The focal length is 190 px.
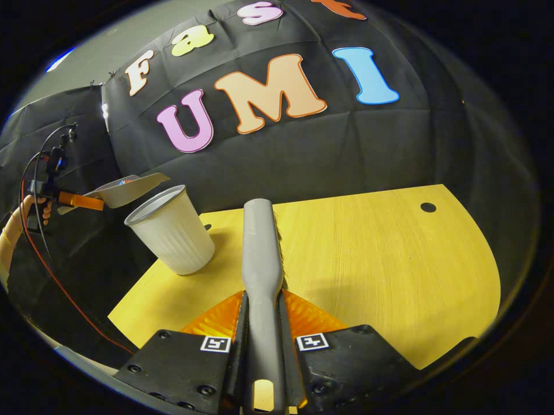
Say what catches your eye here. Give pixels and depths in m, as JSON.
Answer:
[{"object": "broom", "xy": [261, 254], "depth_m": 0.134}, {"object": "bin", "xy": [172, 238], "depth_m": 0.372}]

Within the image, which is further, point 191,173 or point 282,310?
point 191,173

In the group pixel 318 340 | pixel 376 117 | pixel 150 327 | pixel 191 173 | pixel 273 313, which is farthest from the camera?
pixel 191 173

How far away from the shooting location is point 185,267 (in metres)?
0.414

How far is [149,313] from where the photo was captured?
1.018ft

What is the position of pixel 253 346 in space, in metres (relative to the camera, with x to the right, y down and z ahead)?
(-0.011, 0.087, 0.073)

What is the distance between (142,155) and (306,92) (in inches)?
33.23

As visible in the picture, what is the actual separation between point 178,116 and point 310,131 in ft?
1.795

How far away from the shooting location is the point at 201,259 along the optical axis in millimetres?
440

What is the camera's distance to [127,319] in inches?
11.13

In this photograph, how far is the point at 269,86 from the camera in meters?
0.509

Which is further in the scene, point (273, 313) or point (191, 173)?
point (191, 173)

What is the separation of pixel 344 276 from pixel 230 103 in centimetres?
71.0

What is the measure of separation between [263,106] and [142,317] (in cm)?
82.8

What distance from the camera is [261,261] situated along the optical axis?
0.129 meters

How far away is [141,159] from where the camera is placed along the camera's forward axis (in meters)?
0.750

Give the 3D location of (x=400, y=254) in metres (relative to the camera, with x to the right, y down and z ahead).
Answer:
(0.283, 0.117, 0.337)

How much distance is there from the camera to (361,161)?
60.0 cm
